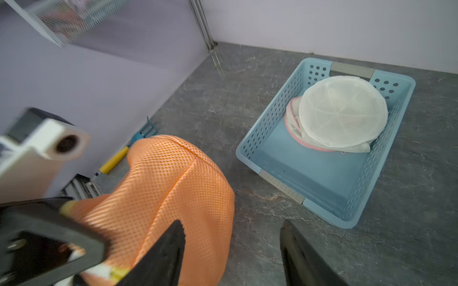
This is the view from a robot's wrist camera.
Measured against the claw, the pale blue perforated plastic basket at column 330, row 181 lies right.
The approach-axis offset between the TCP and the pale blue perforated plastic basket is 7.4in.
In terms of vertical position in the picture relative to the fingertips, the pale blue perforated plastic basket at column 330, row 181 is further up.
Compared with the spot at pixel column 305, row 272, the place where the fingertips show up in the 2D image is higher.
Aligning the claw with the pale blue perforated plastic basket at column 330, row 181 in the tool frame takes 7.7in to the right and 4.9in down.
